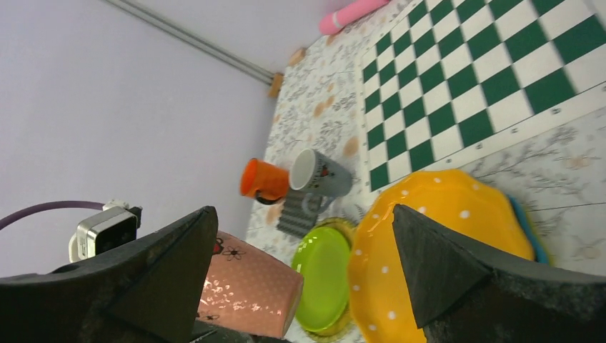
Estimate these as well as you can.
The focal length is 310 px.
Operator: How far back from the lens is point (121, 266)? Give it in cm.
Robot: 7.7 cm
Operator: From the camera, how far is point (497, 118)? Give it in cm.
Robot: 33.4 cm
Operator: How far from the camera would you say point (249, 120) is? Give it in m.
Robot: 0.965 m
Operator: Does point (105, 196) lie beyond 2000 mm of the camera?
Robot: no
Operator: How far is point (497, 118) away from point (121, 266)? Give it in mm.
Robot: 372 mm
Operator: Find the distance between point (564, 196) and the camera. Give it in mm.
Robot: 263 mm
